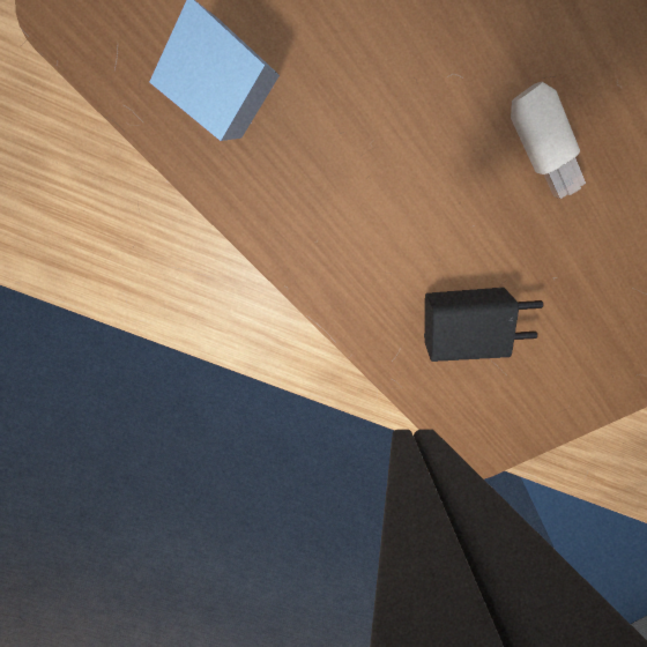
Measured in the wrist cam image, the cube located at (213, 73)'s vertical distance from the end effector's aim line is 10.6 cm up.
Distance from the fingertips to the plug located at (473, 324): 11.5 cm.
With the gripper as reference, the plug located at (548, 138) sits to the right.
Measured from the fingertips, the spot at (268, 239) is 14.3 cm away.
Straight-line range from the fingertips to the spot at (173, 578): 44.7 cm.
